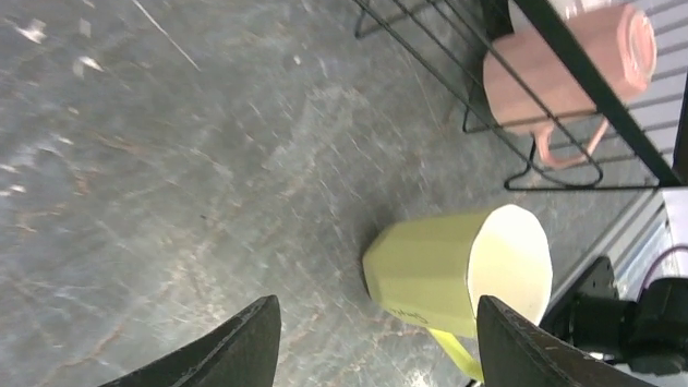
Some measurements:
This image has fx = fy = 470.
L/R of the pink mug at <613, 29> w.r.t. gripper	right
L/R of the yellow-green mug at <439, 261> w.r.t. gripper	right
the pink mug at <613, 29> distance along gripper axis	23.5cm
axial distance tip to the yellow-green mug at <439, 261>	8.5cm
